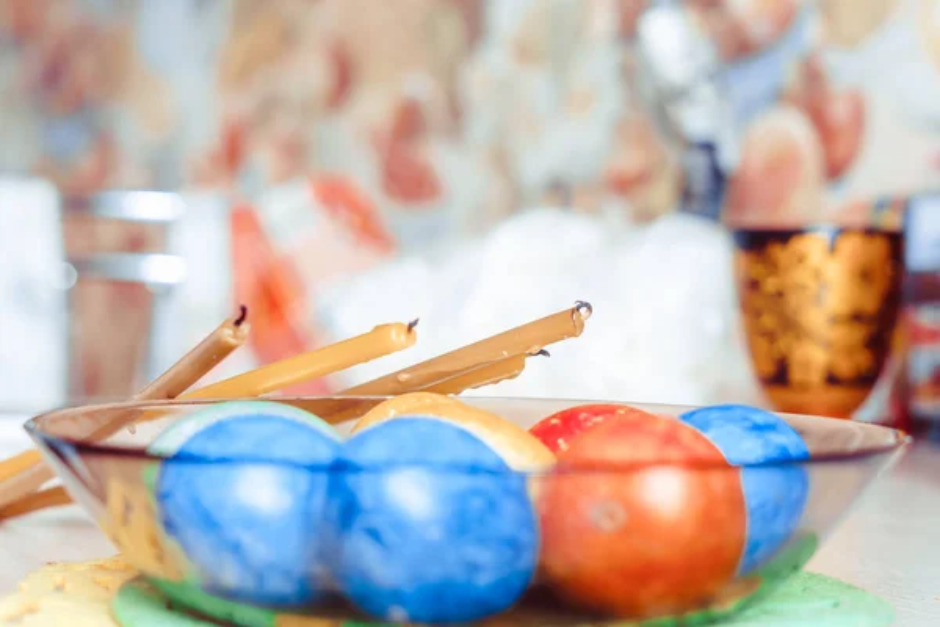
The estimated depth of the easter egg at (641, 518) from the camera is 34.2 cm.
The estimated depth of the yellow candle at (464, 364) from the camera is 43.5 cm.
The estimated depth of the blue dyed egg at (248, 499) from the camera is 34.4 cm.
